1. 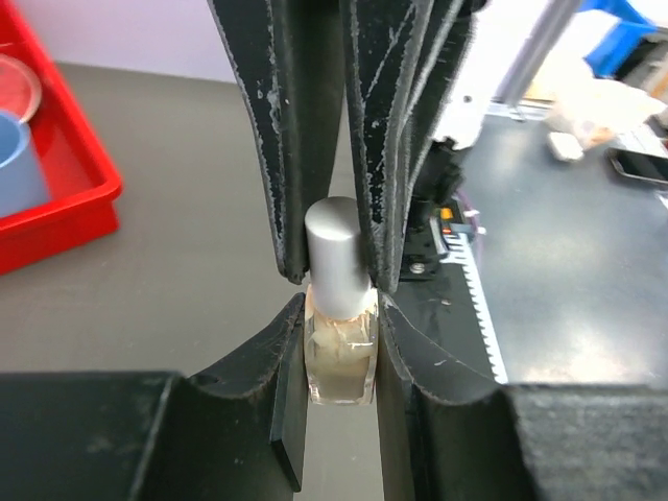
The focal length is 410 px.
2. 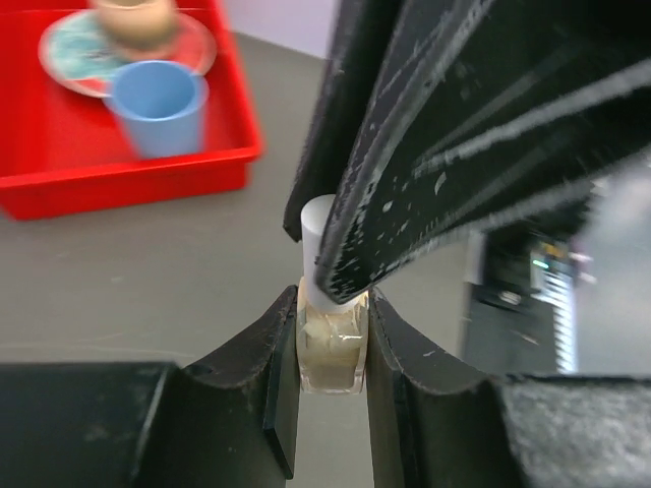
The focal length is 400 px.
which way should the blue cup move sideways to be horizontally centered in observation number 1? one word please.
right
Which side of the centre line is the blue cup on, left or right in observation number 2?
left
